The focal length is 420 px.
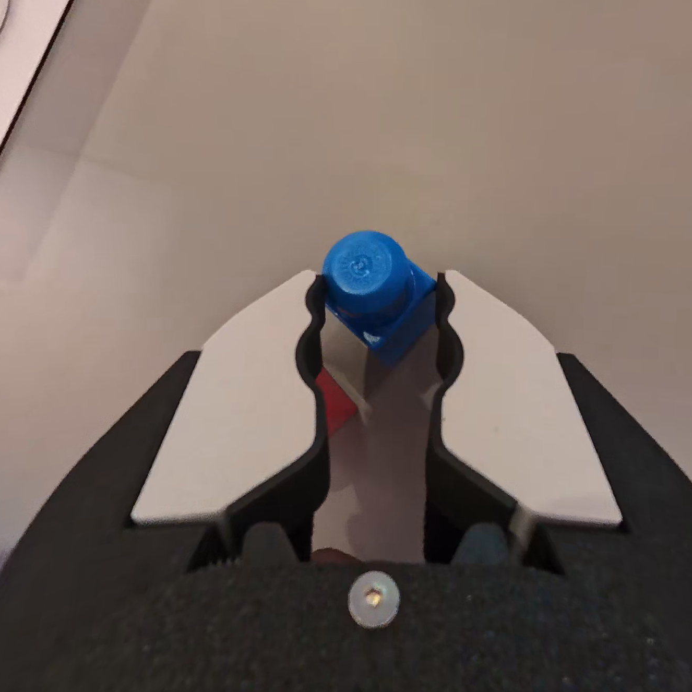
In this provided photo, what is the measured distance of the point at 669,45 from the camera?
0.470 feet

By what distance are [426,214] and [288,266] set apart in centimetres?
6.9

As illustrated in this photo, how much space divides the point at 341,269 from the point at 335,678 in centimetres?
9.6

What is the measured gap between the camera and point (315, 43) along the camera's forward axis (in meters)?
0.20

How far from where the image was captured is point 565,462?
6.8 cm

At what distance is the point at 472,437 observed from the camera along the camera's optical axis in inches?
2.90

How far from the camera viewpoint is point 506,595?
0.05m

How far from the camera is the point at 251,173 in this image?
209 mm

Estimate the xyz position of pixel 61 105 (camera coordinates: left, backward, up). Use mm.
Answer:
(171, -259, 148)

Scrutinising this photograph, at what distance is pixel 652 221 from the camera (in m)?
0.14

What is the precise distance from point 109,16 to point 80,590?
1.044 ft

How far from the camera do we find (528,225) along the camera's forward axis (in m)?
0.16

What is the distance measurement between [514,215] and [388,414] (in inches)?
3.85

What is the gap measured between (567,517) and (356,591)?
0.106 feet

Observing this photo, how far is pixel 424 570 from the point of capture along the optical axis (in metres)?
0.05

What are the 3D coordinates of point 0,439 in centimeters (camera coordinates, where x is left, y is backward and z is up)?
(18.9, -25.7, -4.9)

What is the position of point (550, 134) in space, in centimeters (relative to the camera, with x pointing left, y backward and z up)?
(-8.5, -15.9, 8.7)
